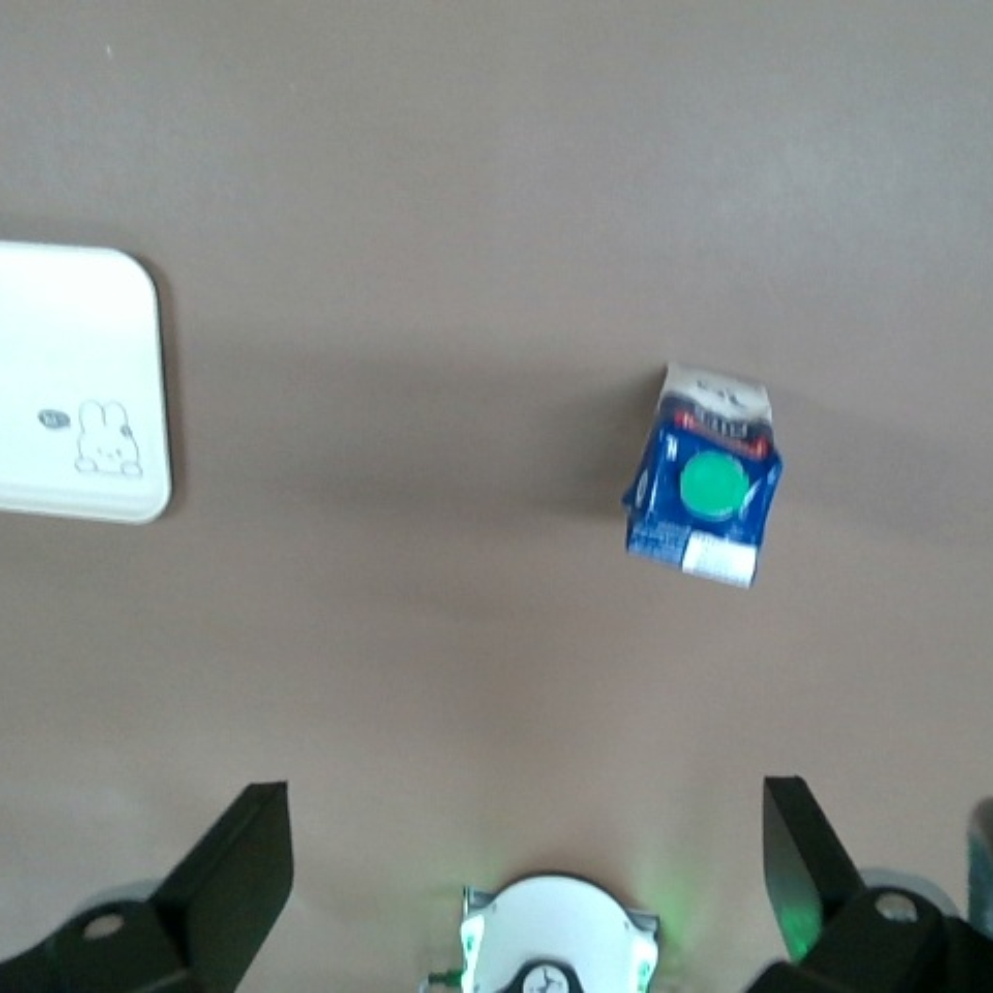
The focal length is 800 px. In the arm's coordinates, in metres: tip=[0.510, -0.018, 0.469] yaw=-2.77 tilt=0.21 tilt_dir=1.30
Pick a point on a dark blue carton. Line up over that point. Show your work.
Dark blue carton: at (696, 501)
Where the gripper would land: (636, 407)
Offset right in the picture ≈ 0.041 m
Offset up in the picture ≈ -0.017 m
Picture right, in the arm's axes = (cos(yaw), sin(yaw)) = (cos(-2.77), sin(-2.77)) = (-0.932, -0.363)
Picture up, in the arm's axes = (-sin(yaw), cos(yaw)) = (0.363, -0.932)
Move = offset right × picture right + offset up × picture up = 0.041 × (-0.932, -0.363) + (-0.017) × (0.363, -0.932) = (-0.044, 0.001) m
Goal = tip + move = (0.510, -0.018) + (-0.044, 0.001) = (0.466, -0.017) m
Length of the move = √((-0.044)² + 0.001²) = 0.044 m
Already lined up (within 0.02 m)? 0.044 ≥ 0.02, so no
